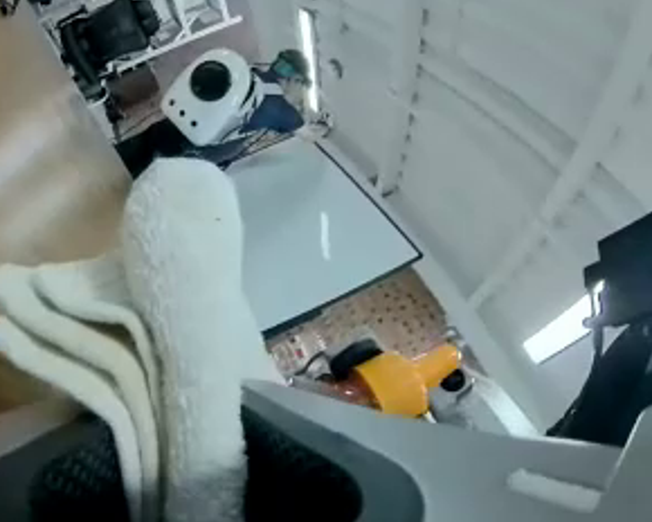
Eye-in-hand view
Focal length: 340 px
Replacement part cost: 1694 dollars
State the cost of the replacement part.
The replacement part costs 1694 dollars.
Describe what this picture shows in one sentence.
A tilted view of a workshop-like room shows folded white fabric close to the camera, with a whiteboard, a white device with a round black face, a yellow-orange object and a white wall behind it.
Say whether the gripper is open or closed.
It's not clear from this view whether the gripper is open or closed.
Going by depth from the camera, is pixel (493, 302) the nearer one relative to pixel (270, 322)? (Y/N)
N.
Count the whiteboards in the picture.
There is one whiteboard.
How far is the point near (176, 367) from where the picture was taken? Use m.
0.08 meters.
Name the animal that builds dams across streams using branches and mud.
The beaver
